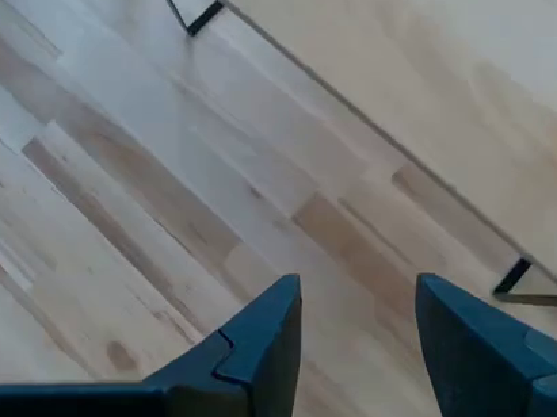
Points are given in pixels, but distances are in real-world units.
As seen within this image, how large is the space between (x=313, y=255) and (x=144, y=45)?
0.281m

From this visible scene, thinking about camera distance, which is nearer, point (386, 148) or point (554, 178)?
point (554, 178)

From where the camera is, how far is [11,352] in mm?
426

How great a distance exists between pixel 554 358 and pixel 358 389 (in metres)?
0.348

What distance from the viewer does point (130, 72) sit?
0.469 m

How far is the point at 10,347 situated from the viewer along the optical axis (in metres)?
0.427

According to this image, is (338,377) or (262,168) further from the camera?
(262,168)

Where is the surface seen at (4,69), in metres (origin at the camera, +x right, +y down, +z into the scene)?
(-0.282, -0.144, 0.487)

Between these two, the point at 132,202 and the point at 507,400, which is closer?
the point at 507,400

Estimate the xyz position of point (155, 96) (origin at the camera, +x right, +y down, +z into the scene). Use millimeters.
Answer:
(-123, -113, 460)

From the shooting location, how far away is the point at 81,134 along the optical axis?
0.462 metres

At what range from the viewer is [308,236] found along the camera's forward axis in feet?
1.354

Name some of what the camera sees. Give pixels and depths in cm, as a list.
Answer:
- shelf (479, 95): 26.7 cm

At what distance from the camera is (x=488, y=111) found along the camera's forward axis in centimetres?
26.3

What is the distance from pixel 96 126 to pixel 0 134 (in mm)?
99

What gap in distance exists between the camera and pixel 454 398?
0.080 meters

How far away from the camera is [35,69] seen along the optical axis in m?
0.483
